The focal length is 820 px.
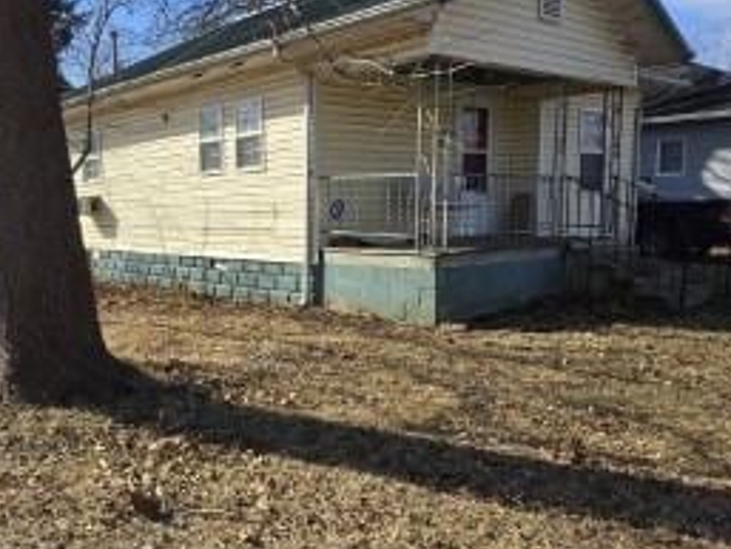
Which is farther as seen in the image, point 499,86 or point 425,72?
point 499,86

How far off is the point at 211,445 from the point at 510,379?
310 centimetres

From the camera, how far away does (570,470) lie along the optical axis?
5095 mm

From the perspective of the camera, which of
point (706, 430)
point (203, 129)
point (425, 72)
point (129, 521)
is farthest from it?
point (203, 129)

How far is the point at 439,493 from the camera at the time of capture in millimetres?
4591

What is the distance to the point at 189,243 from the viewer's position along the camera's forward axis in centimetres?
1338

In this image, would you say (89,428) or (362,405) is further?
(362,405)

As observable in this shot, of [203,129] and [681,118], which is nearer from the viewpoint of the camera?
[203,129]

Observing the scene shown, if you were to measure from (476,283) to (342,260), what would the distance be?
1.74 m

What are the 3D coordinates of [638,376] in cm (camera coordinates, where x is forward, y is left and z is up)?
(778, -229, -92)

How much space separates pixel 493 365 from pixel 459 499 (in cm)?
345

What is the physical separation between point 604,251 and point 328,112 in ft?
15.4

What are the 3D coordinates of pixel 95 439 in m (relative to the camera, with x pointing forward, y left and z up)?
(4.97, 1.74, -1.06)

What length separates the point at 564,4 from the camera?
42.6ft

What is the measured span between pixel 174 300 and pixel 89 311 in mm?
6924

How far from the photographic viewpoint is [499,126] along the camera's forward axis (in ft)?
46.6

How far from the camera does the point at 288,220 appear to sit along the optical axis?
38.2 ft

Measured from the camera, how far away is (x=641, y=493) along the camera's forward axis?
481 centimetres

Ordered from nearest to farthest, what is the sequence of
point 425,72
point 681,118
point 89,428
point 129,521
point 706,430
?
1. point 129,521
2. point 89,428
3. point 706,430
4. point 425,72
5. point 681,118

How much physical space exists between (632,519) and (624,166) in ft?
38.4

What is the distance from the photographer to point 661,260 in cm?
1485

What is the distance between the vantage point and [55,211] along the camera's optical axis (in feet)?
17.4

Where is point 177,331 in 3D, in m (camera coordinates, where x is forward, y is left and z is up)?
(9.21, 2.21, -0.67)
